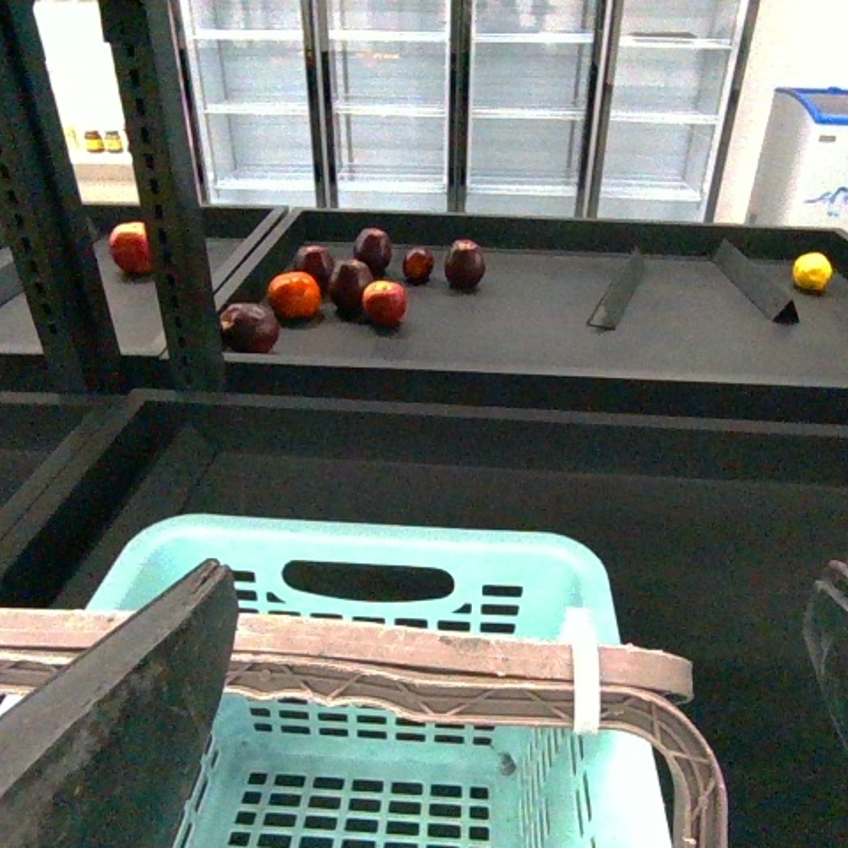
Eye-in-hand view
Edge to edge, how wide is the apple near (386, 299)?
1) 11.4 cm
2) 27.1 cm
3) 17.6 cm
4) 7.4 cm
4)
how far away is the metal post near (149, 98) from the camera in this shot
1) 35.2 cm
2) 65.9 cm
2)
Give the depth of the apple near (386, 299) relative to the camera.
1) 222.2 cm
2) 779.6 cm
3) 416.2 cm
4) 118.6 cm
4)
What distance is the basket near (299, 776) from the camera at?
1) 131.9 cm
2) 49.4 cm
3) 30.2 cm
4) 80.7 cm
2)
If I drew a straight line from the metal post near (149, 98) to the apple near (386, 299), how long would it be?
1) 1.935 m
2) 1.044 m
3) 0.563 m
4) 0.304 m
3)
